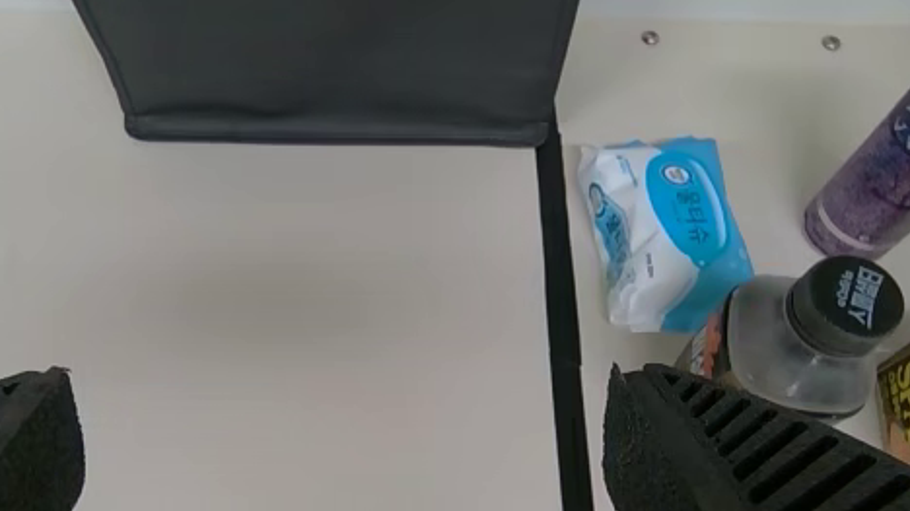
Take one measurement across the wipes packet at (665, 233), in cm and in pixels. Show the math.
Physical span ≈ 8.1 cm
Edge pixels: (599, 248), (732, 219)
Span in the image = √((732 - 599)² + (248 - 219)²) = 136 px
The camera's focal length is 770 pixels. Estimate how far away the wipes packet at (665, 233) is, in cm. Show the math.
Distance from the camera = focal length · physical span / span in the image = 770 · 8.1 / 136 = 45.9 cm
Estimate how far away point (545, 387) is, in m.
0.46
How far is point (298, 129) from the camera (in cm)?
52.8
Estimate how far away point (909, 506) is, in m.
0.07
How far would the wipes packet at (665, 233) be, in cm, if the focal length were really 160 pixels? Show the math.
Distance from the camera = focal length · physical span / span in the image = 160 · 8.1 / 136 = 9.5 cm
